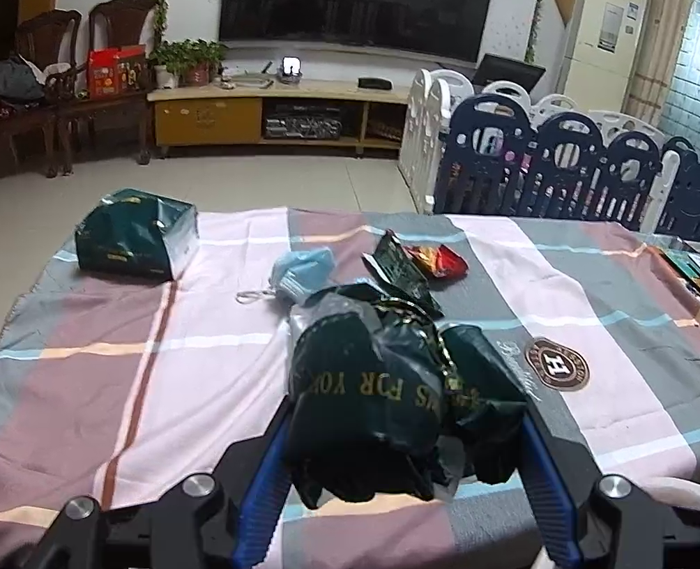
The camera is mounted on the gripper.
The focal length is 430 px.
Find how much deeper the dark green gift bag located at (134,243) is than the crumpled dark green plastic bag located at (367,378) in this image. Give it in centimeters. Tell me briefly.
38.9 centimetres more distance.
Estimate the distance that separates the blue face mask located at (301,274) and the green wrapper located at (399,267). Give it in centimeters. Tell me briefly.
Best guess: 13.3 centimetres.
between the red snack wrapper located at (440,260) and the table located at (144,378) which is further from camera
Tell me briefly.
The red snack wrapper is farther.
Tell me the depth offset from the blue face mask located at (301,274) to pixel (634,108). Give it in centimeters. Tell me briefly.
189.4 centimetres.
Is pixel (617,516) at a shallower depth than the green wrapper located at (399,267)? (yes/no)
yes
